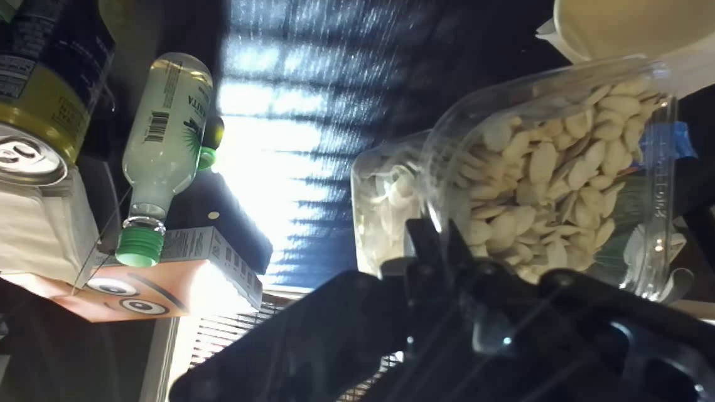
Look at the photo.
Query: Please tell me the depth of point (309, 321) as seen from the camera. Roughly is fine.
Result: 10cm
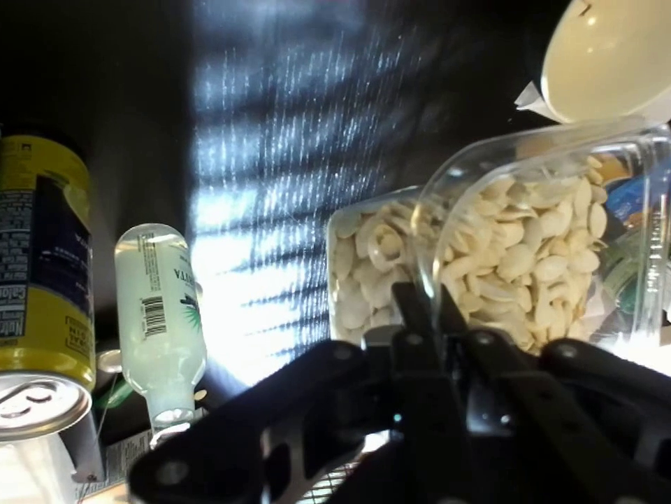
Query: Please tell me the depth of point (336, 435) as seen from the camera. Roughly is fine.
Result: 12cm
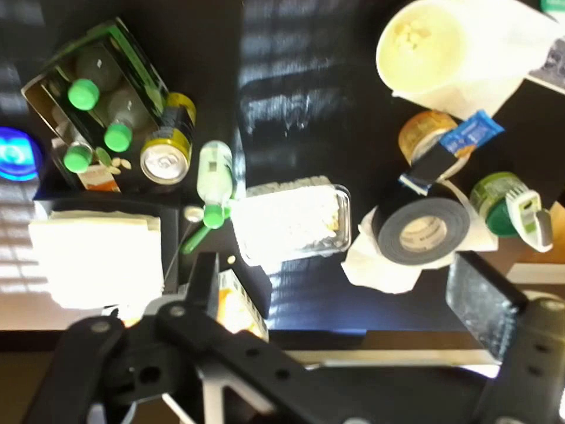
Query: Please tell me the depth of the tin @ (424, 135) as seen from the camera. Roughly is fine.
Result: 62cm
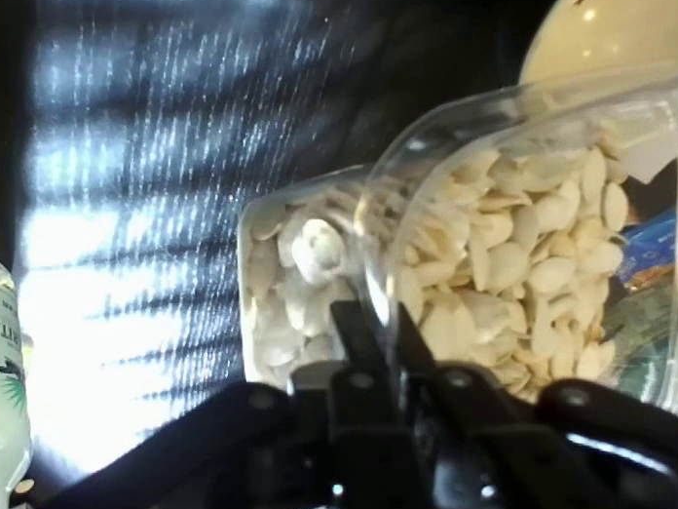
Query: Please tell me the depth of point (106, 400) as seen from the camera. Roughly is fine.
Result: 46cm
